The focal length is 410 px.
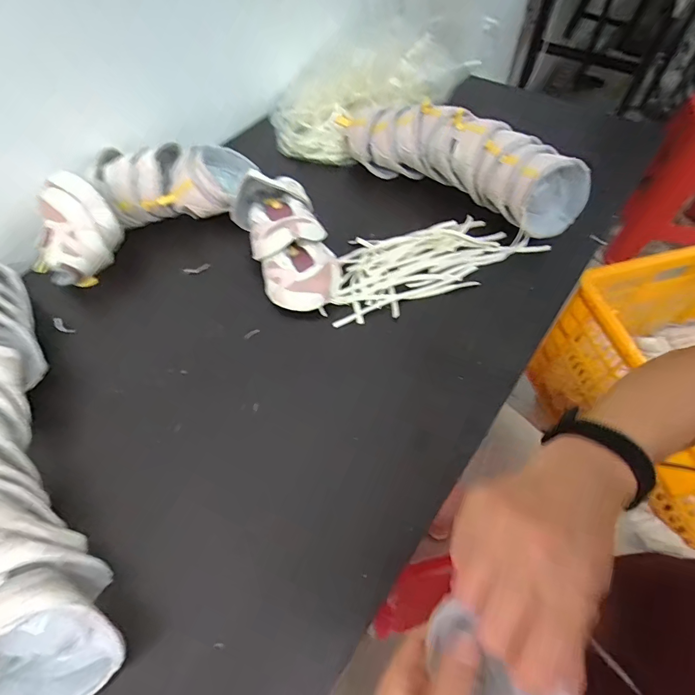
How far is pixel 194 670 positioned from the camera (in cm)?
30.9

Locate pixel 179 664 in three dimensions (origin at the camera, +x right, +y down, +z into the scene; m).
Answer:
(-0.128, 0.241, 0.310)

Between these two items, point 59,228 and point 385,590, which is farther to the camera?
point 59,228

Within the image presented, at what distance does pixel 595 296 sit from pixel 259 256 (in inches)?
20.88

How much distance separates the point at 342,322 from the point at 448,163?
0.274m

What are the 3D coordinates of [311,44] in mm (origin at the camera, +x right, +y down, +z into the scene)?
(-72, -610, 822)

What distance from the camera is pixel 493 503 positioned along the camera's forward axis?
0.733 feet

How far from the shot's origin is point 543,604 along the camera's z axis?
0.188 m

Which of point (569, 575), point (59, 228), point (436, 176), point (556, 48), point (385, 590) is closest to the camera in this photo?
point (569, 575)

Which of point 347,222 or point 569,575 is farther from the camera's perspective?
point 347,222

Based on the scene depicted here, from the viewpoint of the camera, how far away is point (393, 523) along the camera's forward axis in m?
0.381

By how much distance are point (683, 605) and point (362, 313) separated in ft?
1.403

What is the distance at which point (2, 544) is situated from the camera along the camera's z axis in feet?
0.938

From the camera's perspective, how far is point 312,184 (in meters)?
0.694

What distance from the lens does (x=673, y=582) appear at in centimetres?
39.8

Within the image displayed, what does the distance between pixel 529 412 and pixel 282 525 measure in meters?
0.677

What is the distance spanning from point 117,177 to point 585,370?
79.8 centimetres

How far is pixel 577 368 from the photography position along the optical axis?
759mm

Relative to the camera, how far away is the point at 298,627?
33.8 centimetres

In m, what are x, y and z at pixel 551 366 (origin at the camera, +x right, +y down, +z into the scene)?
(0.418, 0.039, 0.837)

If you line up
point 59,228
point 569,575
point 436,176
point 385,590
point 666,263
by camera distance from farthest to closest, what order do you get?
1. point 666,263
2. point 436,176
3. point 59,228
4. point 385,590
5. point 569,575

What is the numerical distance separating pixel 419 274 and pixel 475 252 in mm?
88
